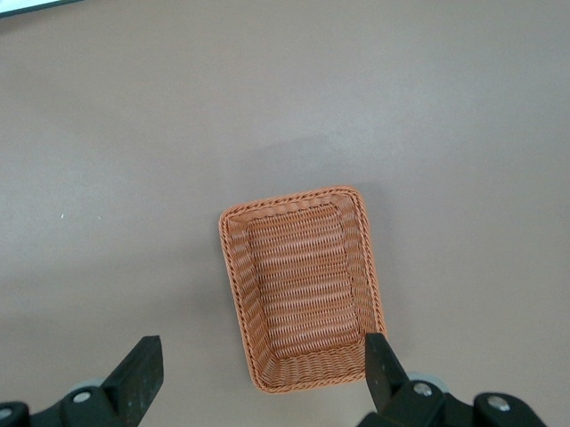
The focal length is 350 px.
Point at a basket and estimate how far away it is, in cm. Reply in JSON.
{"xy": [297, 251], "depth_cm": 62.8}
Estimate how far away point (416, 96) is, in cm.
59.1
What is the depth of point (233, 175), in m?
0.620
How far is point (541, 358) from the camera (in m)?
0.638
